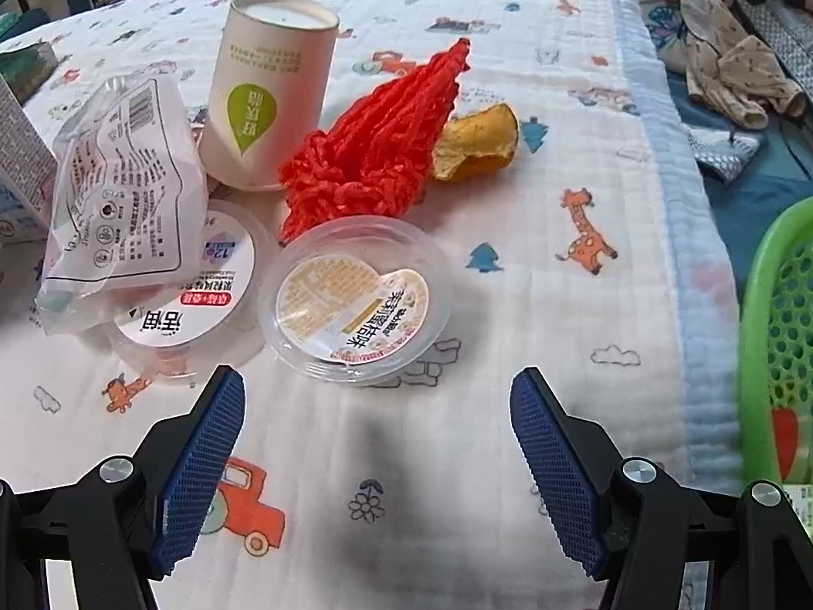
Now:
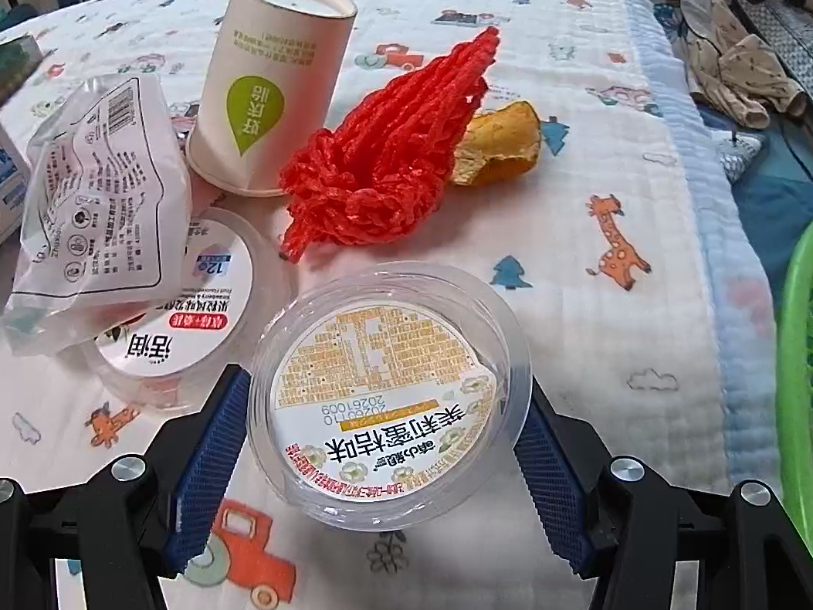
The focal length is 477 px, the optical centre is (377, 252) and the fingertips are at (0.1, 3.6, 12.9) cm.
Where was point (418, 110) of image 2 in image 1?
[399, 112]
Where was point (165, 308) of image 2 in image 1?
[179, 288]
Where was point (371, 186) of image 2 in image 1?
[358, 180]
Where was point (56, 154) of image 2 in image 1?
[81, 149]
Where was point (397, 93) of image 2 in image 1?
[382, 98]
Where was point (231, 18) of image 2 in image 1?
[228, 32]
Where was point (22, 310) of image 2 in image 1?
[56, 294]
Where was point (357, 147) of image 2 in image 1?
[346, 146]
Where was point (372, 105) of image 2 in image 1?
[360, 108]
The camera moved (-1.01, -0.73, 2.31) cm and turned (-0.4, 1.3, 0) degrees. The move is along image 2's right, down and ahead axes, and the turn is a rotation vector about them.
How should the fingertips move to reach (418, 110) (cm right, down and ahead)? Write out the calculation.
Same point in image 1: (399, 112)
Lens distortion: small
Without the rotation = (399, 112) rotated by (0.4, -1.3, 0) degrees = (388, 108)
Parallax in x = 388 - 418 = -30 px
Pixels from centre = 388 - 377 = 11 px
Depth = (focal length * move right - pixels from centre * move ahead) / parallax = (477 * (-1.01) - 11 * 2.31) / (-30) = (-481.77 - 25.41) / (-30) = -507.18 / (-30) = 16.9 cm
Right of the camera ~ 1.5 cm
Down from the camera ~ -5.2 cm
From the fingertips = (right, down, depth) - fingertips = (1.5, -5.2, 16.9) - (0.1, 3.6, 12.9) = (1.4, -8.8, 4.0) cm
Between the fingers? no
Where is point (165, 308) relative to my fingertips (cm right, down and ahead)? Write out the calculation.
Same point in image 1: (179, 288)
Lens distortion: too large to triangulate
Estimated depth ~ 16.9 cm
Right of the camera ~ -8.1 cm
Down from the camera ~ 2.2 cm
From the fingertips = (right, down, depth) - fingertips = (-8.1, 2.2, 16.9) - (0.1, 3.6, 12.9) = (-8.2, -1.4, 4.0) cm
Between the fingers? no
